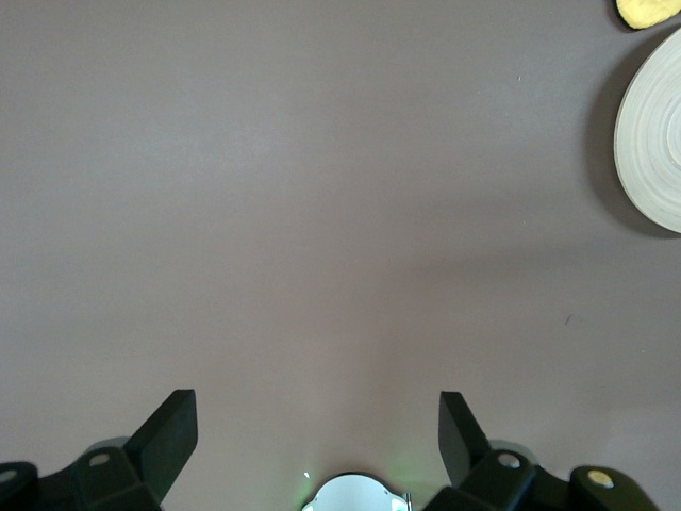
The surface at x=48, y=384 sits 70 centimetres from the camera.
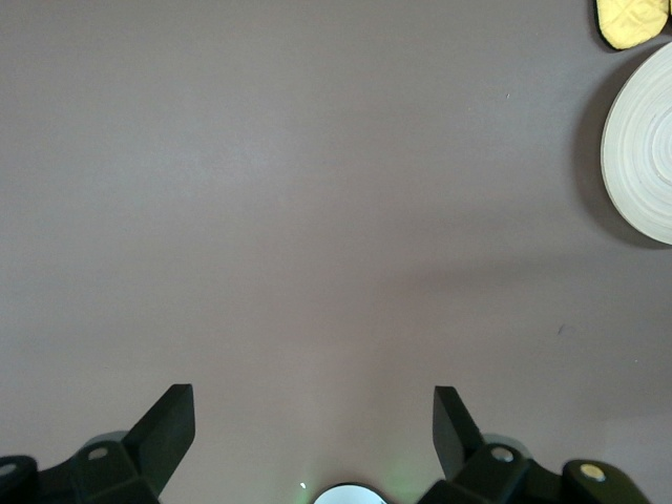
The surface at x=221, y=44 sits 59 centimetres from the camera.
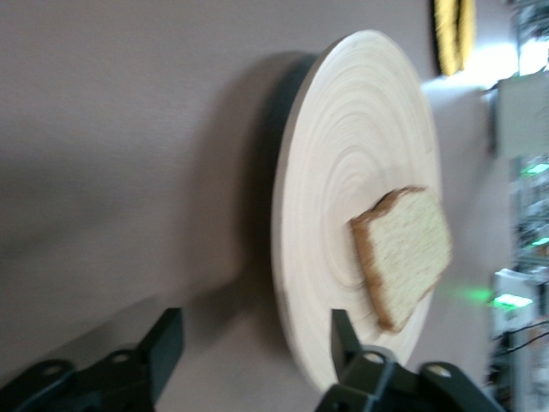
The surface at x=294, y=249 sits 20 centimetres from the camera.
